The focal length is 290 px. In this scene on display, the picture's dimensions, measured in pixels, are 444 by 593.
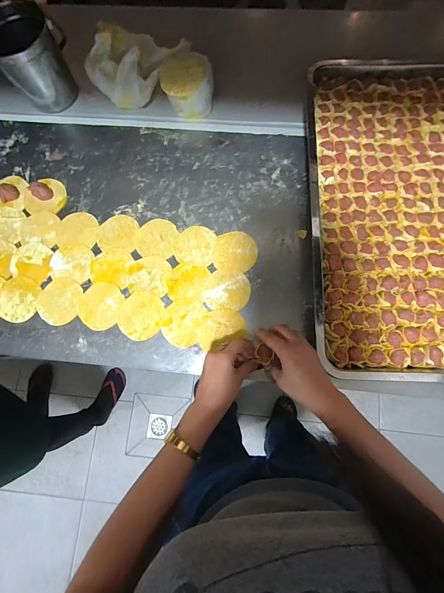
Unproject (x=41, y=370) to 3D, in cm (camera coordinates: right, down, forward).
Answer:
(-79.0, 32.6, 127.1)

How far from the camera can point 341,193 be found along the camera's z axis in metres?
0.512

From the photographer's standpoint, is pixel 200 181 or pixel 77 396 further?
pixel 77 396

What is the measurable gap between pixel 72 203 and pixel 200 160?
26.7 centimetres

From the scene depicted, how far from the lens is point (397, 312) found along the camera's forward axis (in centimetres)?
46.2

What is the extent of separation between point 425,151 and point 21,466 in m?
1.131

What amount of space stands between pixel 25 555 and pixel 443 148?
6.191 ft

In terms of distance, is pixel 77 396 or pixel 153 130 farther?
pixel 77 396

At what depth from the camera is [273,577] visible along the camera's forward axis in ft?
0.554

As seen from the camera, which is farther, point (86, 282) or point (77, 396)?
point (77, 396)

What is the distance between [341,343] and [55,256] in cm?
53.1

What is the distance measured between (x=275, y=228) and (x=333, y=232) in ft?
0.341

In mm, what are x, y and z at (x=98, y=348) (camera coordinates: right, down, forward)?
(-214, 91, 503)

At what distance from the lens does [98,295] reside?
52.9cm

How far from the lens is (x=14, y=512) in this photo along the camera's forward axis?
117.5cm

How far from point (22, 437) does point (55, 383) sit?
0.583 meters

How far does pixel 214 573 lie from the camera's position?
173 mm

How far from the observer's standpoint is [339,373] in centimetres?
43.8

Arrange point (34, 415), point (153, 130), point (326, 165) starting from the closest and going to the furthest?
point (326, 165) < point (153, 130) < point (34, 415)

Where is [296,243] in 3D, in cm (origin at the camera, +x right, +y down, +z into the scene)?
(13.8, -9.8, 53.6)

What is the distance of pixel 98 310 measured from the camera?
52.2 centimetres

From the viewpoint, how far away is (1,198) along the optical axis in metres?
0.570

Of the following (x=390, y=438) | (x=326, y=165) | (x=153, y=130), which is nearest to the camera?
(x=326, y=165)
